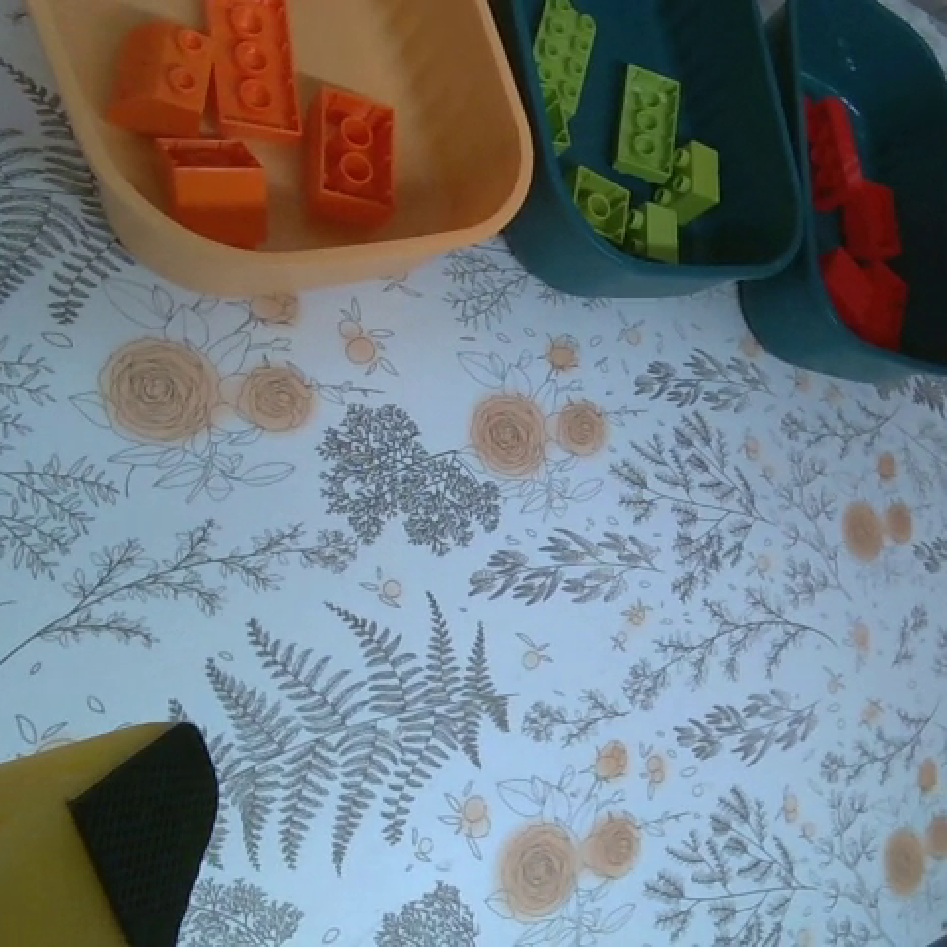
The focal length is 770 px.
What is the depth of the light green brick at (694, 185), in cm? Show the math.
Physical size ≈ 2.7 cm
Opposite edges: (673, 175), (718, 196)
Apparent size = √((718 − 673)² + (196 − 175)²) = 50 px
Depth = focal length × physical size ÷ apparent size = 770 × 2.7 ÷ 50 = 41.6 cm
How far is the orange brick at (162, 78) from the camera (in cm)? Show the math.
Physical size ≈ 3.2 cm
Opposite edges: (116, 70), (207, 87)
Apparent size = √((207 − 116)² + (87 − 70)²) = 93 px
Depth = focal length × physical size ÷ apparent size = 770 × 3.2 ÷ 93 = 26.5 cm
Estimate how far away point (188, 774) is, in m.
0.089
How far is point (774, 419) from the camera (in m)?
0.466
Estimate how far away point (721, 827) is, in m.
0.393
